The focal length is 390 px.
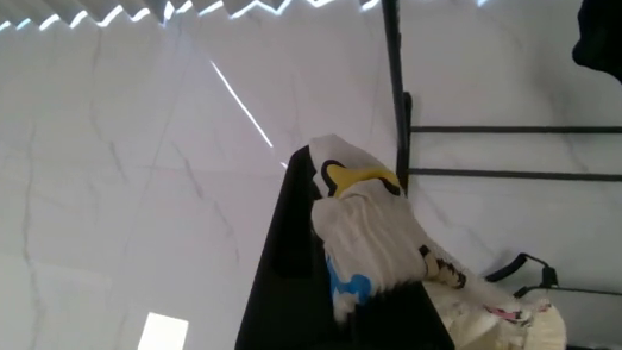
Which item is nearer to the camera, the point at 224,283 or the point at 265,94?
the point at 224,283

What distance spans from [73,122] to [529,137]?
1706 millimetres

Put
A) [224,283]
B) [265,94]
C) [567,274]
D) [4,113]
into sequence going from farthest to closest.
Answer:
[4,113] > [265,94] > [224,283] > [567,274]

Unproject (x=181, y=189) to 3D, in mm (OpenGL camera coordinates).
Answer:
(-462, -55, -1345)

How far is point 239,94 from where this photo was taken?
4.725 ft

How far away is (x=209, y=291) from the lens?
1.188 meters

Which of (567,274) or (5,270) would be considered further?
(5,270)

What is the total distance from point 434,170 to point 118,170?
1.136m

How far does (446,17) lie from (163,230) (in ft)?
4.046

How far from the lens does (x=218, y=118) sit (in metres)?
1.422

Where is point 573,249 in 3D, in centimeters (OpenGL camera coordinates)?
(68.5, -19.4, -104.6)

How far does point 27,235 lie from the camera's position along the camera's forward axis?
4.567ft

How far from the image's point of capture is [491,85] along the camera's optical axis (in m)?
1.248

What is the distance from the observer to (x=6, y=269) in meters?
1.354

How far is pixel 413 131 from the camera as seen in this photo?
124.7cm

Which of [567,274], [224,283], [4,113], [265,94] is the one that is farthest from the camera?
[4,113]

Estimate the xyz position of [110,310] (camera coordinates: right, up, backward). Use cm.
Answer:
(-65.6, -44.3, -121.8)

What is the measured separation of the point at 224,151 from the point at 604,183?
45.06 inches

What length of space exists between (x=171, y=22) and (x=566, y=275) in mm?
1701

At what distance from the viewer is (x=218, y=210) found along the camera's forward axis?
50.73 inches

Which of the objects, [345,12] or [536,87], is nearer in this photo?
[536,87]

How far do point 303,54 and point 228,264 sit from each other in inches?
31.83

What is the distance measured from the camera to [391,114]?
1.277 m
